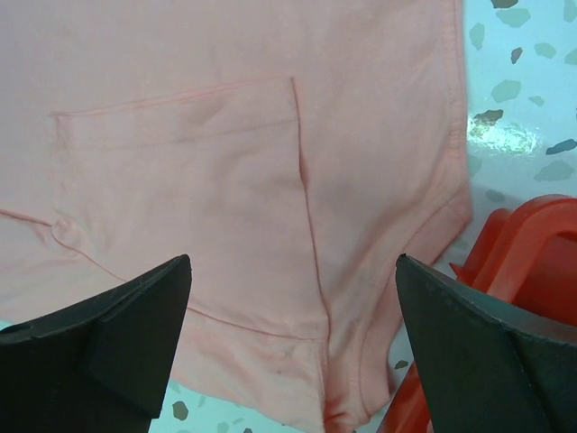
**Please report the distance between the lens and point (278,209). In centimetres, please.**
24.3 cm

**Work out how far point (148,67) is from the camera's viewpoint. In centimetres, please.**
23.7 cm

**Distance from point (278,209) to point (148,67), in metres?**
0.130 m

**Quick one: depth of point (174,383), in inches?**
11.5 in

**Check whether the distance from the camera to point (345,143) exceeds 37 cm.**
Nope

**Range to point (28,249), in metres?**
0.287 m

